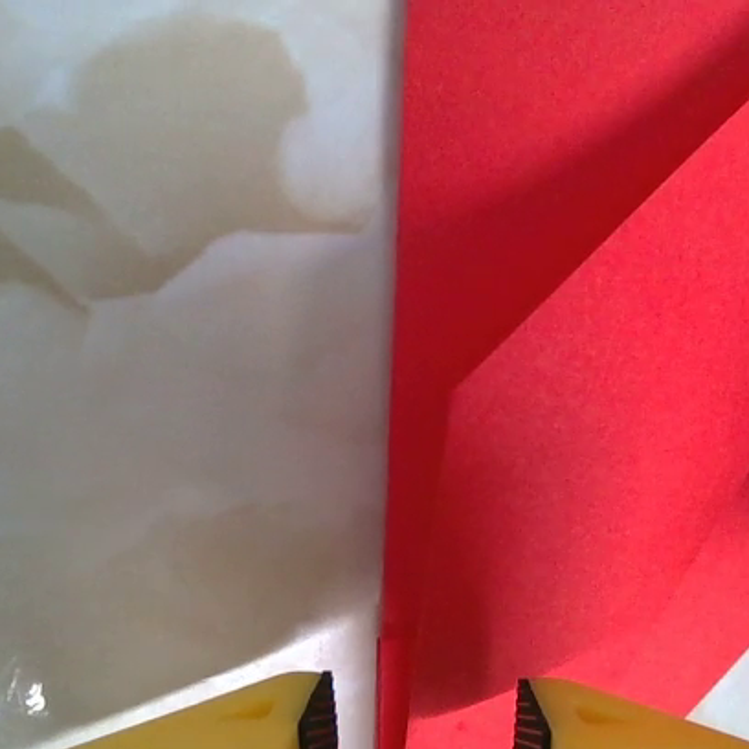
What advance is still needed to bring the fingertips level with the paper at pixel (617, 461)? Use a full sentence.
Measured along the approach axis, the fingertips are short of the paper at pixel (617, 461) by 2.0 cm.

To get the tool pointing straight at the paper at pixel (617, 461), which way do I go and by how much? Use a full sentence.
The lateral and vertical move bringing the gripper in line with the paper at pixel (617, 461) is 2.6 cm right and 2.6 cm up.

